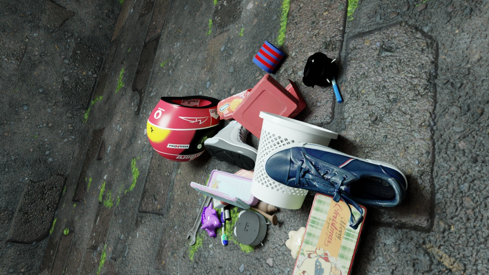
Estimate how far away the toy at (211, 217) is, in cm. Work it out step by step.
Edges: (211, 202), (209, 236)
Actual span ≈ 10.8 cm
Apparent span = sqrt((211 - 209)^2 + (236 - 202)^2) = 34 px
Focal length ≈ 350 px
Distance = focal length * actual span / apparent span = 350 * 10.8 / 34 = 111.2 cm
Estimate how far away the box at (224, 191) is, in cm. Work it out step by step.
Edges: (191, 182), (256, 203)
Actual span ≈ 19.7 cm
Apparent span = sqrt((256 - 191)^2 + (203 - 182)^2) = 68 px
Distance = focal length * actual span / apparent span = 350 * 19.7 / 68 = 101.4 cm
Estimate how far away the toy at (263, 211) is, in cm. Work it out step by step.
Edges: (251, 206), (276, 225)
Actual span ≈ 8.4 cm
Apparent span = sqrt((276 - 251)^2 + (225 - 206)^2) = 31 px
Distance = focal length * actual span / apparent span = 350 * 8.4 / 31 = 94.8 cm
